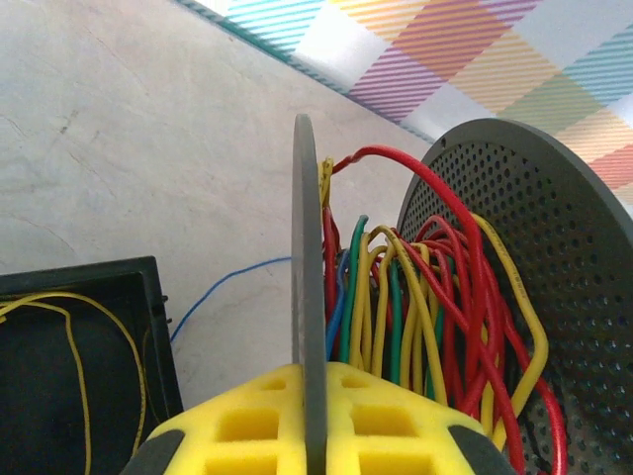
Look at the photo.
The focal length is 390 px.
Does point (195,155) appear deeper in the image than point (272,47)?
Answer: No
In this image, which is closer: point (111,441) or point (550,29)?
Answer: Point (111,441)
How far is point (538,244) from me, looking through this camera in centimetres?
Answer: About 10.5 centimeters
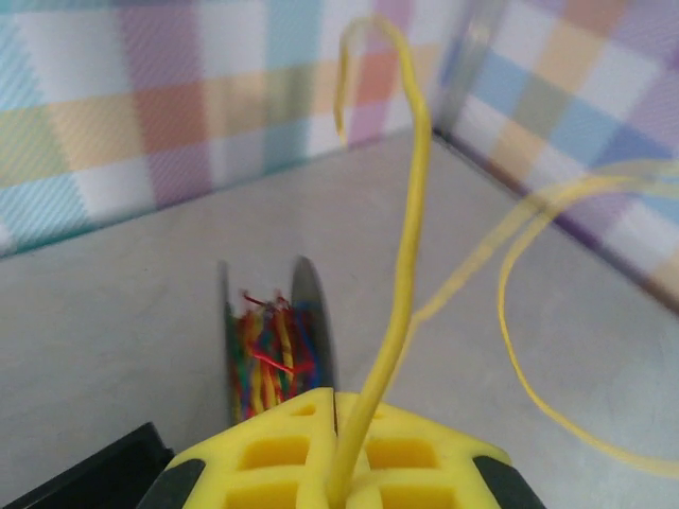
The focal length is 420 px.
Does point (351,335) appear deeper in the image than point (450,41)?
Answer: No
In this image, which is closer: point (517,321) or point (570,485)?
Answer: Point (570,485)
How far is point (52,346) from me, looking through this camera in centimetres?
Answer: About 43.2 centimeters
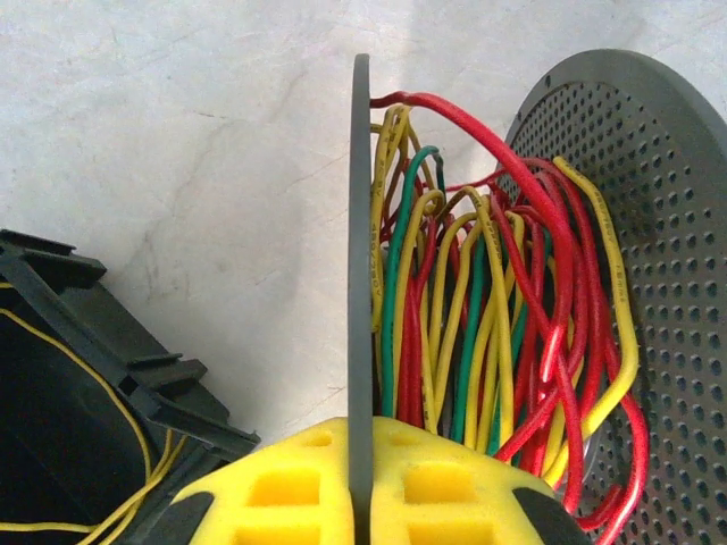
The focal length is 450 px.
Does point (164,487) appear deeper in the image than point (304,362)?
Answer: No
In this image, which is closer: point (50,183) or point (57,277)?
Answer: Point (57,277)
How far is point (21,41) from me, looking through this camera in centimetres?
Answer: About 30.3 centimeters
